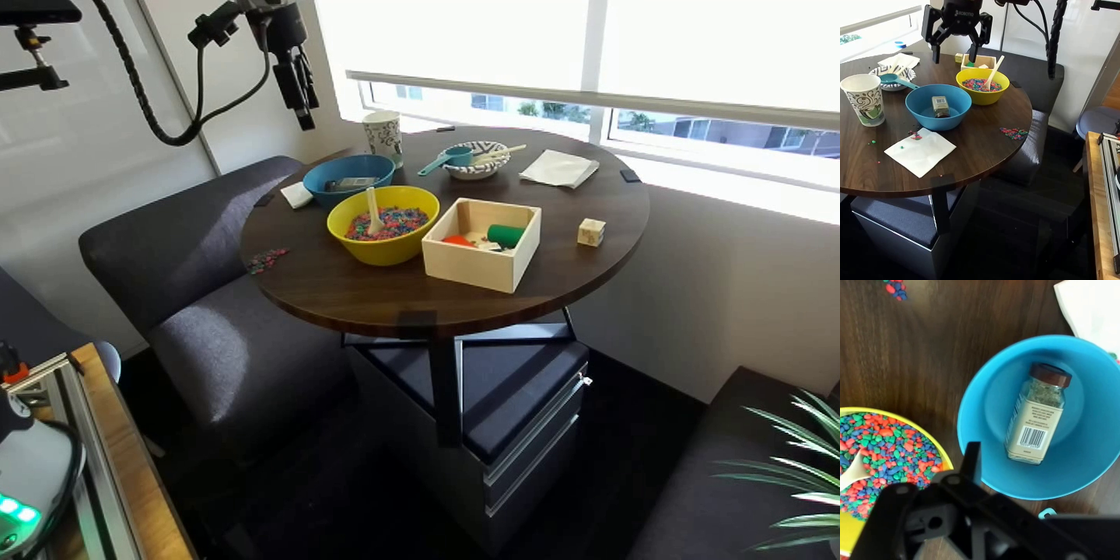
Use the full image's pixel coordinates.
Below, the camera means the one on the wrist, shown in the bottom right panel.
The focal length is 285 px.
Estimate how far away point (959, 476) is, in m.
0.116
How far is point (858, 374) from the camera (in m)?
0.303
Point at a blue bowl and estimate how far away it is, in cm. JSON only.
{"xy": [1090, 436], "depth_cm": 33.3}
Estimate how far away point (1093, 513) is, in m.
0.431
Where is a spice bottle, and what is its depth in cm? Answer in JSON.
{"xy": [1036, 423], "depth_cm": 29.8}
